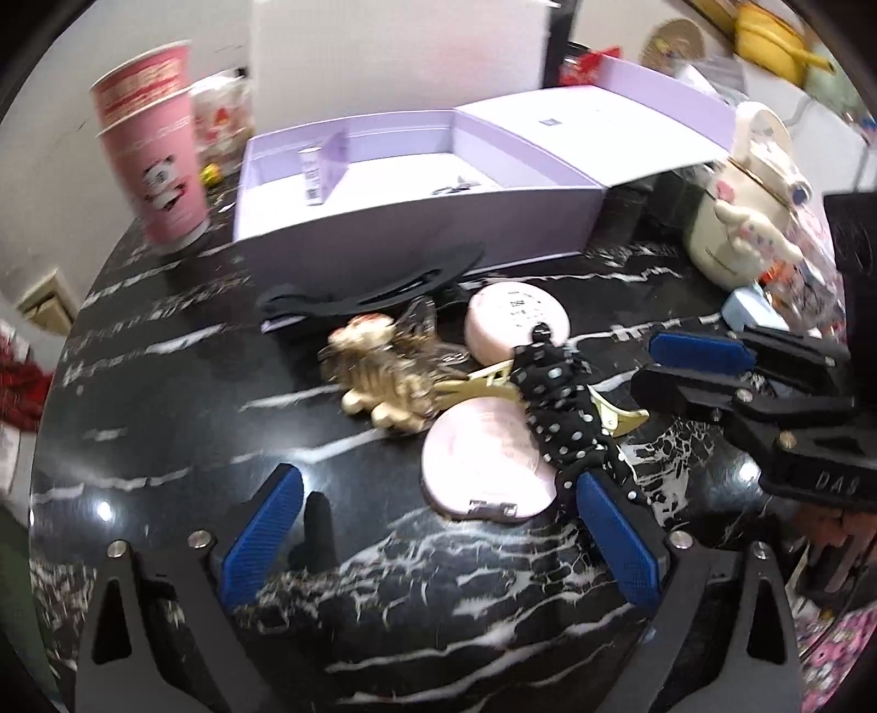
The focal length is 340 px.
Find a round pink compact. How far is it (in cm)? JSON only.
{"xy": [485, 469], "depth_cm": 11.8}
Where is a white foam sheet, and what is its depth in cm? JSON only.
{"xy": [382, 181], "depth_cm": 26.7}
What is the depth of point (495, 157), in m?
0.264
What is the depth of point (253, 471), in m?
0.120
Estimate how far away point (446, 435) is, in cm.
12.5
